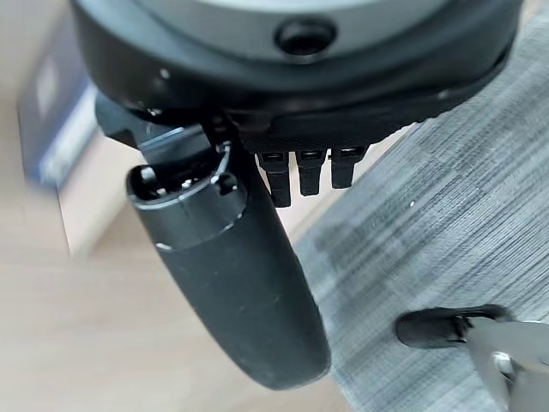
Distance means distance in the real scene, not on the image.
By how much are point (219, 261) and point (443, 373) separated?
60.5cm

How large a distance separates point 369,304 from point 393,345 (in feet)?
0.293

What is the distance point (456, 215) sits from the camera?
20.54 inches

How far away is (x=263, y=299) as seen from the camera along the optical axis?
0.082 metres

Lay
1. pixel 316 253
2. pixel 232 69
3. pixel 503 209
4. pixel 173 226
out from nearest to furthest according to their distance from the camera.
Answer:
1. pixel 232 69
2. pixel 173 226
3. pixel 503 209
4. pixel 316 253

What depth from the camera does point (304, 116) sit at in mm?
58

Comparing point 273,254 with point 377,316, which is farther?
point 377,316

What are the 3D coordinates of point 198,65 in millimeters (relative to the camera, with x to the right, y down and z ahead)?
(-13, -26, 45)

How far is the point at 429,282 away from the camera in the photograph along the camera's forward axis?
52.1cm

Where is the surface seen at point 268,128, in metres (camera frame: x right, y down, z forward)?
(-0.001, -0.022, 0.065)

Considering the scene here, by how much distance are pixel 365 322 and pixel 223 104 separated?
612 mm

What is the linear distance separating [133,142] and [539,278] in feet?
2.138

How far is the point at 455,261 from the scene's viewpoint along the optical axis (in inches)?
19.98

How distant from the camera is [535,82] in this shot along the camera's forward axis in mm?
500

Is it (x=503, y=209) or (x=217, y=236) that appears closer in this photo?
(x=217, y=236)

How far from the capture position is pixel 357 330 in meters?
0.569

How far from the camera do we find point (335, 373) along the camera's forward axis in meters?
0.575

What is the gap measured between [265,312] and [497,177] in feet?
2.043

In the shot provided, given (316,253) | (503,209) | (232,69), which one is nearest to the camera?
(232,69)

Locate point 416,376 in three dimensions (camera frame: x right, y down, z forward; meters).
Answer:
(0.285, 0.316, 0.502)

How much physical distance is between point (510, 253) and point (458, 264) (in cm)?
8.7

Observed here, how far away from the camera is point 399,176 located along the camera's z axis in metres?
0.587

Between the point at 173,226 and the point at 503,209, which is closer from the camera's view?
the point at 173,226
